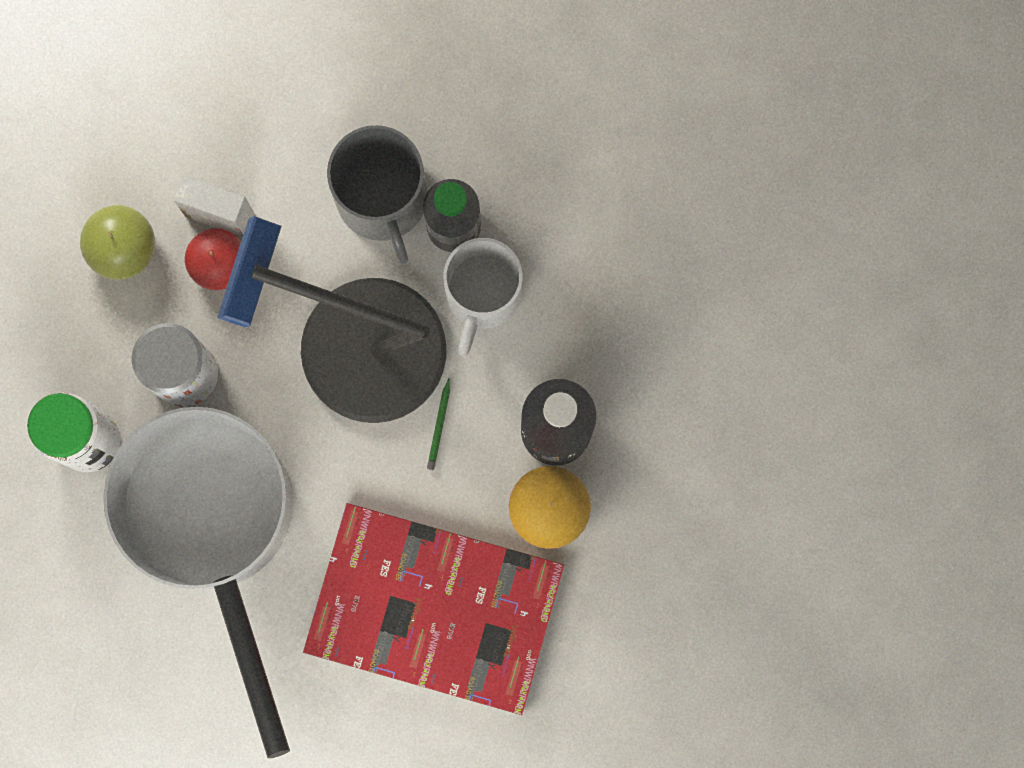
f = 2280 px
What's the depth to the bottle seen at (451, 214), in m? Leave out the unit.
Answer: 2.12
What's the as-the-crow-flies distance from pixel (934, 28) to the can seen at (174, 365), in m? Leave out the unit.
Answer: 0.83
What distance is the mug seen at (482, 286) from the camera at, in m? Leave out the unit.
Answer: 2.24
